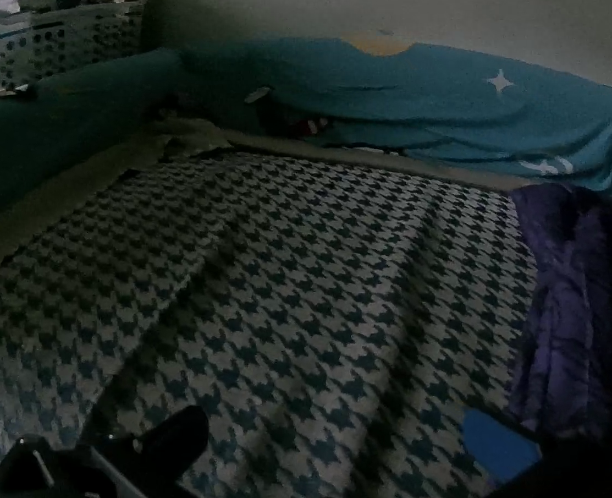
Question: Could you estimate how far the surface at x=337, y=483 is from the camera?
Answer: 170 millimetres.

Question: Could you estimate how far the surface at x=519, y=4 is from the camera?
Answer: 469 millimetres.

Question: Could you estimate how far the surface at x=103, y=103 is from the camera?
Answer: 491 millimetres.

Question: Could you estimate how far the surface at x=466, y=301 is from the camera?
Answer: 294 millimetres.

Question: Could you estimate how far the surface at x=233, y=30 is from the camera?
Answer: 658 millimetres.

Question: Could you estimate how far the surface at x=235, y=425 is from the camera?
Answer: 201 millimetres.

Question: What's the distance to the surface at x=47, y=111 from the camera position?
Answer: 412 millimetres.

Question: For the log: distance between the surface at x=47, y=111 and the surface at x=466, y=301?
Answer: 500 millimetres.

